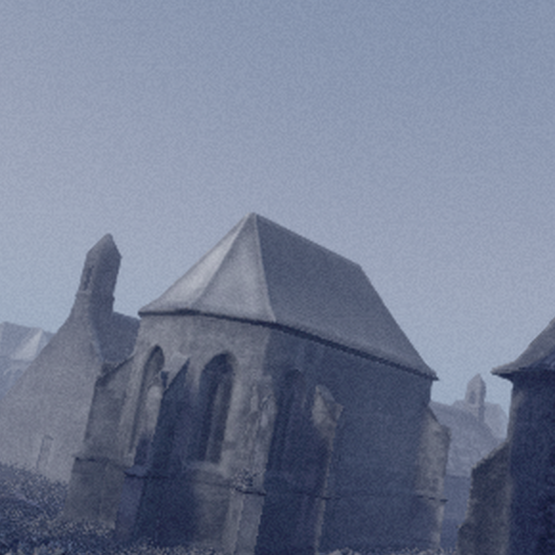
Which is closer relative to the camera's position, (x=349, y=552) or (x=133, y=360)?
(x=349, y=552)

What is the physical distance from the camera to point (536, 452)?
1627 cm

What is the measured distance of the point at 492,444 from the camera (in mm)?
56767

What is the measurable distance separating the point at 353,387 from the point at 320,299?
366cm

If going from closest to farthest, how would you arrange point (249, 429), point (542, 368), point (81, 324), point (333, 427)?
1. point (542, 368)
2. point (249, 429)
3. point (333, 427)
4. point (81, 324)

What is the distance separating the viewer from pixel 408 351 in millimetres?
26558

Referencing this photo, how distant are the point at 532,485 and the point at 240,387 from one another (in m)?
9.45

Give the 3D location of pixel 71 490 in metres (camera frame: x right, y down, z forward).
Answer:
(-6.72, 7.17, 20.51)

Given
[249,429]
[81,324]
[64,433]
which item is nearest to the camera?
[249,429]

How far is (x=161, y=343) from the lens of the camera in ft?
69.2

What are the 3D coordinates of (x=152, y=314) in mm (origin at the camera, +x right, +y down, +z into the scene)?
(-4250, 1434, 21809)

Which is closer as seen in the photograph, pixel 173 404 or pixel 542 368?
pixel 542 368

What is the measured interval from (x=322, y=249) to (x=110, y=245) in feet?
44.6

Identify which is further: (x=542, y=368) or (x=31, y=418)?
(x=31, y=418)

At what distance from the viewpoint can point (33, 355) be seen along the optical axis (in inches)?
3235

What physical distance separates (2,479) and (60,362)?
22.0ft

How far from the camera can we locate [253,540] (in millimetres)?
17810

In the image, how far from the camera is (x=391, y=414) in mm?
24591

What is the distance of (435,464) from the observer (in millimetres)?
25529

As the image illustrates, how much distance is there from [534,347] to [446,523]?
24.0 m

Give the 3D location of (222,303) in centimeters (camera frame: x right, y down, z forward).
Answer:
(-175, 99, 2089)

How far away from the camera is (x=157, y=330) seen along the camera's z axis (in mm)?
21433

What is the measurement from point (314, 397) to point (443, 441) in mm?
7776
